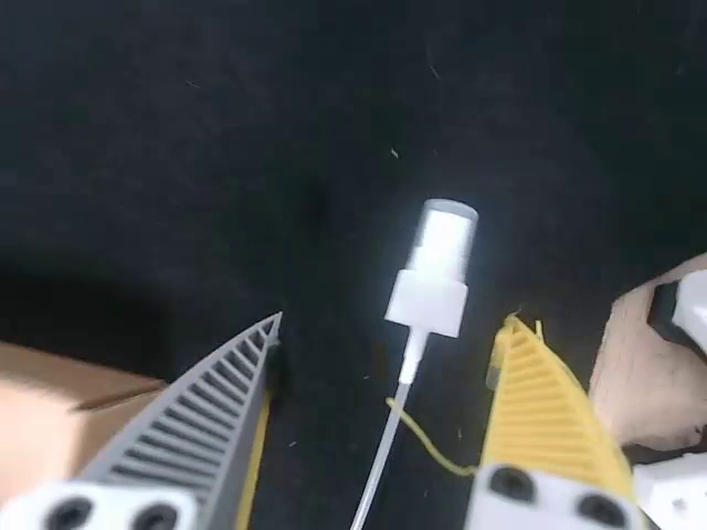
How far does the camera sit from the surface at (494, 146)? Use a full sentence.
In camera coordinates, the surface at (494, 146) has a depth of 18.7 cm.
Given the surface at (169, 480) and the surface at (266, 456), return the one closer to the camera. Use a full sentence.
Of the surface at (266, 456) and the surface at (169, 480), the one nearer the lens is the surface at (169, 480).
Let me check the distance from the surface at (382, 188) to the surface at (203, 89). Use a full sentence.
The 3D distance between the surface at (382, 188) and the surface at (203, 89) comes to 8.8 cm.
